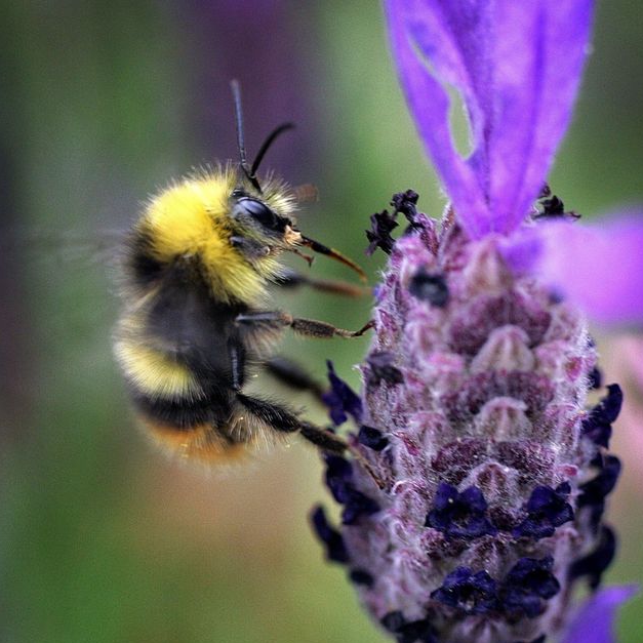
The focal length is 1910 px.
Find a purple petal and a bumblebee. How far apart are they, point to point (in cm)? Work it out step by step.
Purple petal: pixel (623, 266), depth ~ 5.6 cm
Bumblebee: pixel (217, 311), depth ~ 7.5 cm
Gap in the image plane ~ 1.3 cm
Depth gap = 7.5 - 5.6 = 1.9 cm
Total distance = sqrt(gap in the image plane**2 + depth gap**2) = sqrt(1.3**2 + 1.9**2) = 2.3 cm
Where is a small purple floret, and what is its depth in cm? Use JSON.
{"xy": [467, 592], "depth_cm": 6.3}
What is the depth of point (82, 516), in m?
0.109
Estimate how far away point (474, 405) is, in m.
0.061
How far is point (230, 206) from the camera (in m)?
0.075
